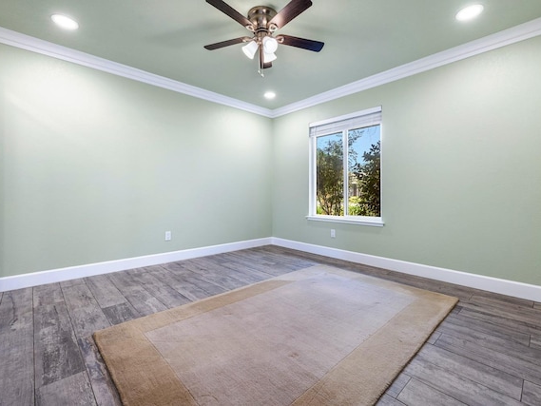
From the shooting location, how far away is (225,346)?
1.67 meters

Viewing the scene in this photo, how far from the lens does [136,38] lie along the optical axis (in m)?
2.68

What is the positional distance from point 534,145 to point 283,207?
3.39 meters

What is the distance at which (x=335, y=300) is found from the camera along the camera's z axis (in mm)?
2360

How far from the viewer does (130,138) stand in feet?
11.2

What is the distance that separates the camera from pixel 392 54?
9.47ft

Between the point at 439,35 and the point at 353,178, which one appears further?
the point at 353,178

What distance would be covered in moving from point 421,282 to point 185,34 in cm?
363

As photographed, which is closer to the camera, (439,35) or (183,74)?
(439,35)

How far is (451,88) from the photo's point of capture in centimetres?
284

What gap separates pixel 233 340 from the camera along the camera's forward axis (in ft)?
5.69

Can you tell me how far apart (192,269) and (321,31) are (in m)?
3.11

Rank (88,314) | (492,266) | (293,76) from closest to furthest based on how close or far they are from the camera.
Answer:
(88,314), (492,266), (293,76)

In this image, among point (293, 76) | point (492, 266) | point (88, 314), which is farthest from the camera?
point (293, 76)

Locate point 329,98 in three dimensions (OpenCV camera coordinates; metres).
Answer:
(0.93, -1.64, 4.01)

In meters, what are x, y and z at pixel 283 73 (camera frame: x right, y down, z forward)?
(0.18, -1.69, 3.36)

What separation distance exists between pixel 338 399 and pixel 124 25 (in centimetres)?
339

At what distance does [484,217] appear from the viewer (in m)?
2.62

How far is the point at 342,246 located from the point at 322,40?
8.92 ft

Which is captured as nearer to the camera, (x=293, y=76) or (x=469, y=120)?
(x=469, y=120)

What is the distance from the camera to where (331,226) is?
13.3 ft

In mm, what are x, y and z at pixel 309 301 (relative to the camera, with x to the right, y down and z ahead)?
(360, 908, 2347)

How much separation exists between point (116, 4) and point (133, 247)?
104 inches
